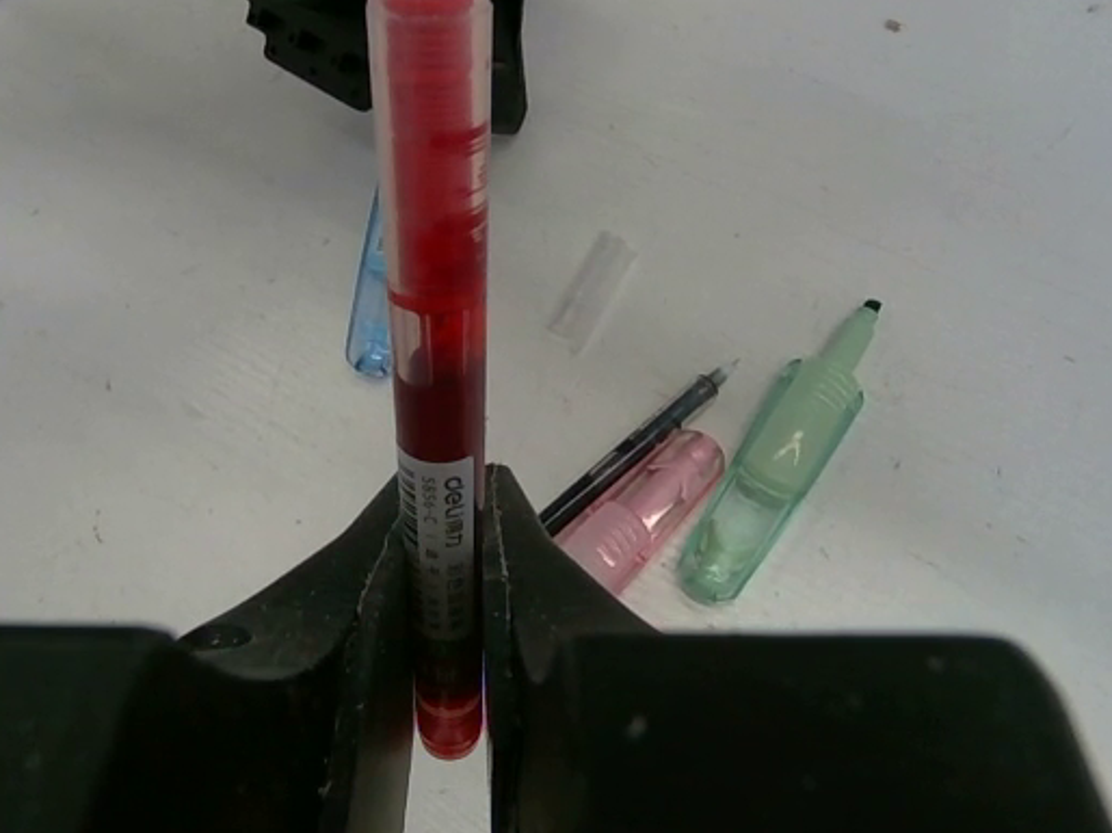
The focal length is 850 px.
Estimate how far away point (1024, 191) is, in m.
0.30
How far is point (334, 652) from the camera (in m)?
0.07
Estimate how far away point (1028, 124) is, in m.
0.31
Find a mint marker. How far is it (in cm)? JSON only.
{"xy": [816, 399], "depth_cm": 26.9}
